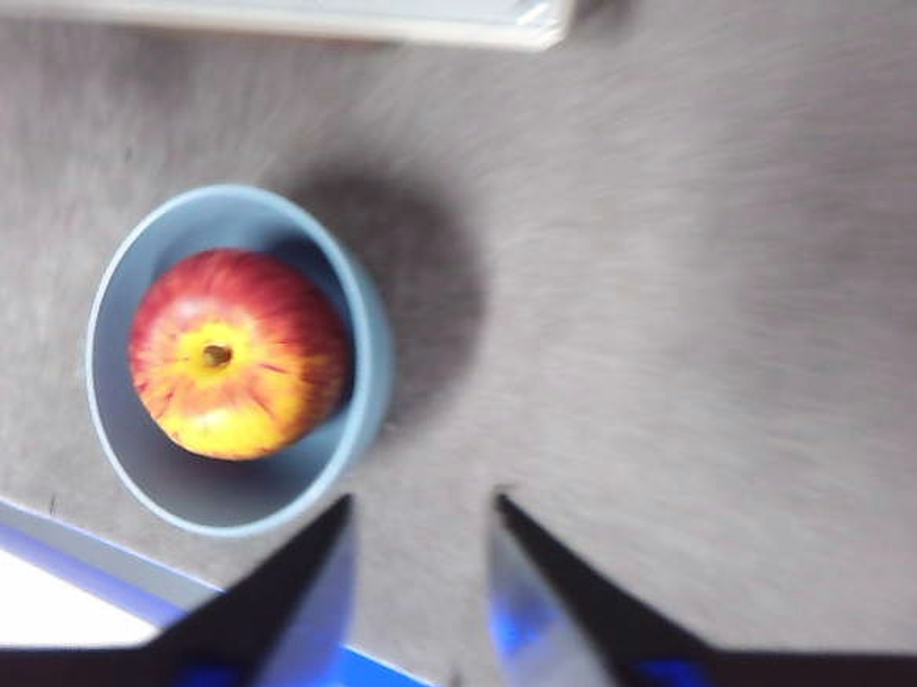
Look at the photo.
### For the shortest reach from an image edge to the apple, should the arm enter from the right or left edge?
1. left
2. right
1.

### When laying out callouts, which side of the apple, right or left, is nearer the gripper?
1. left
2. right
2.

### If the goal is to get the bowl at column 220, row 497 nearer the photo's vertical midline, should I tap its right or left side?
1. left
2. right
1.

